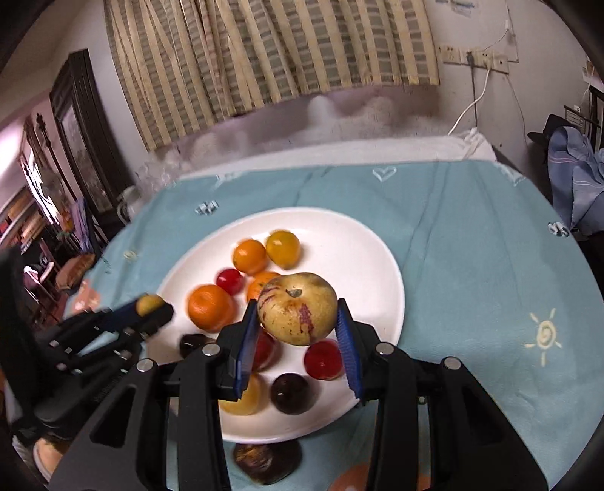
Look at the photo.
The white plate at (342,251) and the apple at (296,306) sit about 0.147 m from each other.
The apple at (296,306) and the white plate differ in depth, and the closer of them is the apple.
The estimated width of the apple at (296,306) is 0.037 m.
